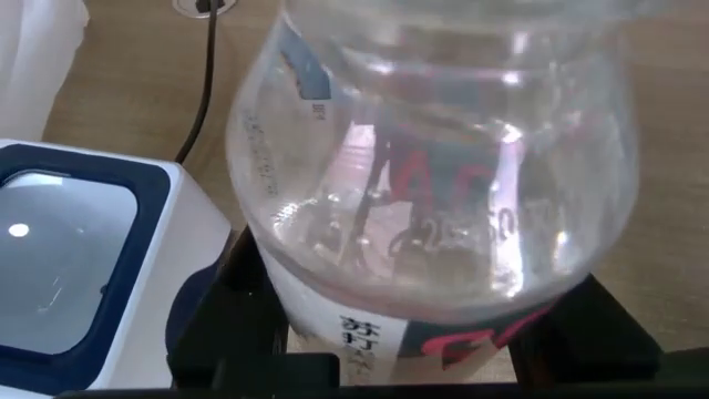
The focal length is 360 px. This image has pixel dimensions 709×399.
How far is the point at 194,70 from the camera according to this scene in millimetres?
297

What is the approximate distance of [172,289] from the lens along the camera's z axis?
0.17 m

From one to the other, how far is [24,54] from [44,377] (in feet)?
0.66

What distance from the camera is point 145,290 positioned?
5.89 inches

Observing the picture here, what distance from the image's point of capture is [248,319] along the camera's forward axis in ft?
0.25

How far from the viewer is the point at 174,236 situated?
165 mm

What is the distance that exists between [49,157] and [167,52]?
0.17m

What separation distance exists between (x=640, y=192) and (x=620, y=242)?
43mm

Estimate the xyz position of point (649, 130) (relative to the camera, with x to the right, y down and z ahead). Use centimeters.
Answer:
(21.7, -4.9, 26.4)

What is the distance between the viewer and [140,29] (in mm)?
317

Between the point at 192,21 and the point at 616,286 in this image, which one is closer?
the point at 616,286

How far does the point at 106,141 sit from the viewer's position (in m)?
0.25

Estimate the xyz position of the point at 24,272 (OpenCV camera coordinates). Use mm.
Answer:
(-142, 33, 152)

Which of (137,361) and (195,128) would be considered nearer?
(137,361)

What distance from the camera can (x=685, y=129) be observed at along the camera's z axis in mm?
268

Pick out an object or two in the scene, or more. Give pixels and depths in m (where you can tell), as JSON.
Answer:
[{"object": "scanner", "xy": [67, 255], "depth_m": 0.155}, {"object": "water bottle", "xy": [444, 200]}]

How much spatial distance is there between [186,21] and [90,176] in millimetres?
220
